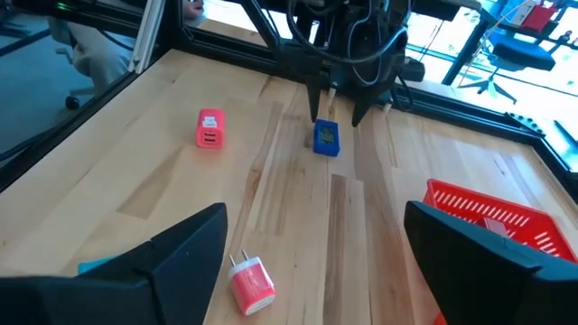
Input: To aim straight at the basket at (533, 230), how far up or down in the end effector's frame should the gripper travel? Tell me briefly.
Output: 14.3 cm down relative to the gripper axis.
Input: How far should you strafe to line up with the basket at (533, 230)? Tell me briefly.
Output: Estimate: 27.6 cm right.
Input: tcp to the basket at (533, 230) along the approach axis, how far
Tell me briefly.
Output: 20.0 cm or so.
